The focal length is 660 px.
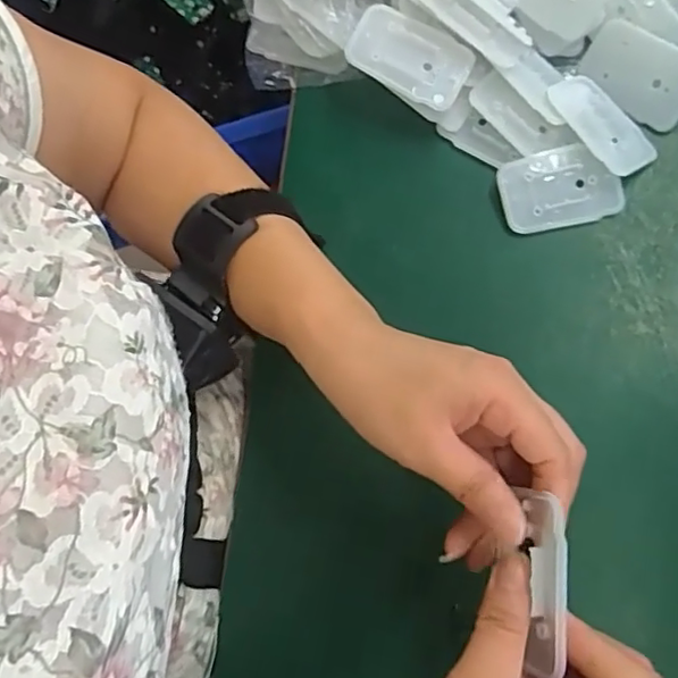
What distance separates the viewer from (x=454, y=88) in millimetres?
373

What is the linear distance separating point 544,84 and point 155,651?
1.129 feet

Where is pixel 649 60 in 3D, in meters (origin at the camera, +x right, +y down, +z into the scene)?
(0.184, -0.165, 0.361)

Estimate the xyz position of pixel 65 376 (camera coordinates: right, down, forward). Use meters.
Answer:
(-0.086, 0.011, 0.225)

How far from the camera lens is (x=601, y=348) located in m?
0.354

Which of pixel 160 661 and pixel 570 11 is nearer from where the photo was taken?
pixel 160 661

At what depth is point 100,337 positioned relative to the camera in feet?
0.754

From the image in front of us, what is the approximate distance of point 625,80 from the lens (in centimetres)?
37.0

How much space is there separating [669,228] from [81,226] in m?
0.302

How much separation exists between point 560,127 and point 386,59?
110mm

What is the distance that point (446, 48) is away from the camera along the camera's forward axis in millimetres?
374

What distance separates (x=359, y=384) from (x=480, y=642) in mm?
106

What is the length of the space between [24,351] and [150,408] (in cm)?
4.4

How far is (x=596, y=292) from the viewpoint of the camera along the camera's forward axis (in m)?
0.359

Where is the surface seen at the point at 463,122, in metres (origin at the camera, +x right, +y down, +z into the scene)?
(0.077, -0.132, 0.385)

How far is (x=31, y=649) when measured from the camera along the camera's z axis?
0.205m

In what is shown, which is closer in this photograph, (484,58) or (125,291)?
(125,291)

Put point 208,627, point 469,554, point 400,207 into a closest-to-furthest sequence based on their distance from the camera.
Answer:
point 469,554 → point 208,627 → point 400,207

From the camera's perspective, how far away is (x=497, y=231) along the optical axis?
0.381 meters

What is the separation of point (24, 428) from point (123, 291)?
0.174 ft

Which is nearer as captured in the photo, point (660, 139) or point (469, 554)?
point (469, 554)

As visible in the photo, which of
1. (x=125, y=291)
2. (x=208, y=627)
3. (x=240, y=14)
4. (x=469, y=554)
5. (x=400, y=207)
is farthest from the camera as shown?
(x=240, y=14)

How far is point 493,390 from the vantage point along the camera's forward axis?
0.256 m
